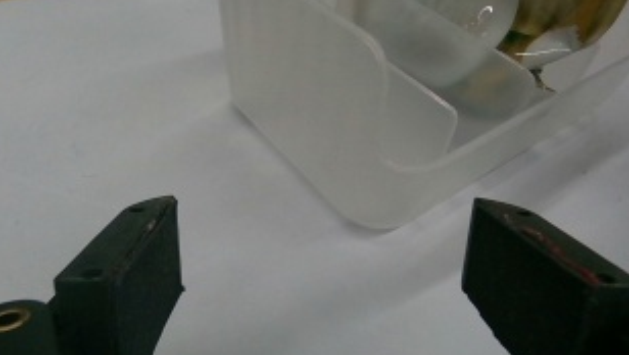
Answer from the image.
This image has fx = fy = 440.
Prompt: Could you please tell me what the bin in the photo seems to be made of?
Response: Translucent plastic

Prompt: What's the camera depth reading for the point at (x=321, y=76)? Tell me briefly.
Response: Roughly 17.1 centimeters from the viewpoint.

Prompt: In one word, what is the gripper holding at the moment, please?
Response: Nothing

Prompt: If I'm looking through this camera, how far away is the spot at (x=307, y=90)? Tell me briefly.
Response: 18.4 centimeters.

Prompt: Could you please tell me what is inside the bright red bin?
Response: The bin is actually a cloudy white rather than bright red, and it has shiny, rounded items inside.

